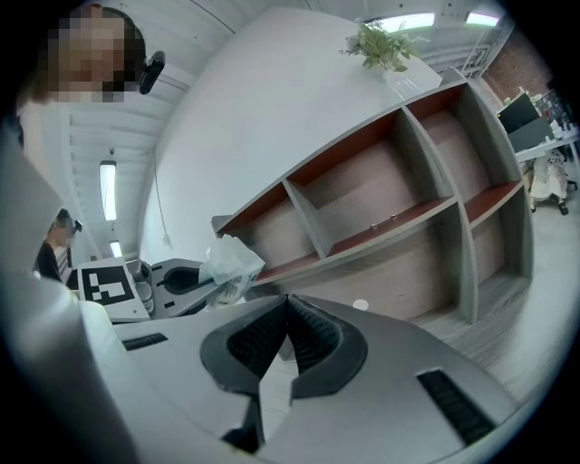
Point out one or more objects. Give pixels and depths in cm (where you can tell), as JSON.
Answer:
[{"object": "pack", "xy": [228, 264], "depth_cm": 18.3}, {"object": "shelf", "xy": [381, 191], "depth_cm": 33.0}, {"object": "small plant", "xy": [381, 46]}]

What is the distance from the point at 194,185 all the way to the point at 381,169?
3.093ft

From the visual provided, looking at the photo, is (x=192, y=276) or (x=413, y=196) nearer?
(x=192, y=276)

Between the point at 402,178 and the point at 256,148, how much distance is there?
1.688ft

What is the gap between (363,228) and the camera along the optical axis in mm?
363

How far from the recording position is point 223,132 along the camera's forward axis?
0.565 metres

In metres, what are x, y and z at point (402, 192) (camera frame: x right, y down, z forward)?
(0.302, -0.100, 0.303)

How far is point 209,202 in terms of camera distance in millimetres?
661

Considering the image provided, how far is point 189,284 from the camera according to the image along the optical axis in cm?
18.4

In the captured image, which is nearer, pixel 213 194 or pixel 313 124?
pixel 313 124

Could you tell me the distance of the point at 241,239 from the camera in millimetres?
532

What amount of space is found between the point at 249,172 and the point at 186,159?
2.193 feet

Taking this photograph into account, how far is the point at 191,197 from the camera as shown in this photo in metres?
0.749

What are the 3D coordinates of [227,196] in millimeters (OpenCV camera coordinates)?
(-289, -153, 589)

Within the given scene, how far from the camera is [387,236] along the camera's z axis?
230mm

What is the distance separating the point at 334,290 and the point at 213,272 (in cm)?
37.6

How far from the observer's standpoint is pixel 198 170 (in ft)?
2.268

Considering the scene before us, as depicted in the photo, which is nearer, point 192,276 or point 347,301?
point 192,276
